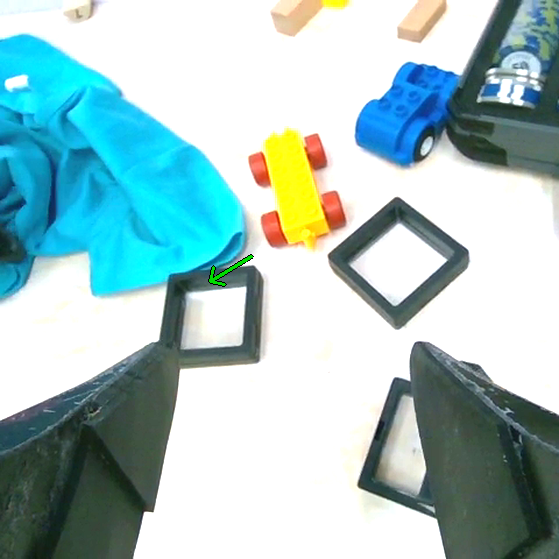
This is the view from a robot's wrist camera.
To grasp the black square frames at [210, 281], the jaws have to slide left.
